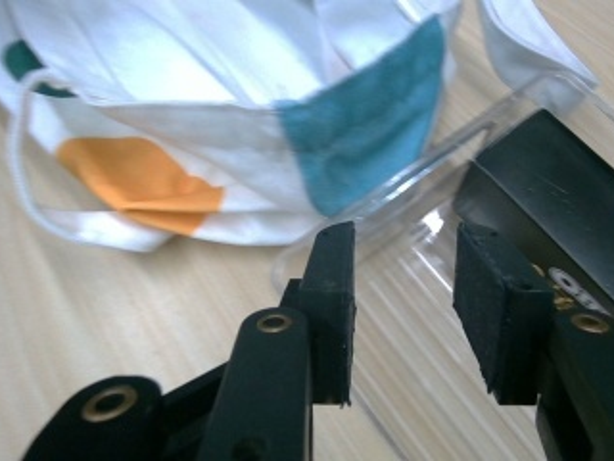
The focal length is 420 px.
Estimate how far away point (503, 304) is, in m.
0.07
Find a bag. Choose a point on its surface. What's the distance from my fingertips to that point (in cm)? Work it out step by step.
Where the fingertips would meet: pixel (402, 254), depth: about 11.2 cm
Bag: pixel (231, 112), depth: about 15.6 cm
Ahead = object depth - fingertip depth = 15.6 - 11.2 = 4.4 cm
Right of the fingertips: about -6.1 cm
Down from the fingertips: about -5.1 cm
Straight-line distance = sqrt(ahead^2 + right^2 + down^2) = sqrt(4.4^2 + (-6.1)^2 + (-5.1)^2) = 9.1 cm
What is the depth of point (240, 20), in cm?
29.4
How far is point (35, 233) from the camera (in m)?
0.23
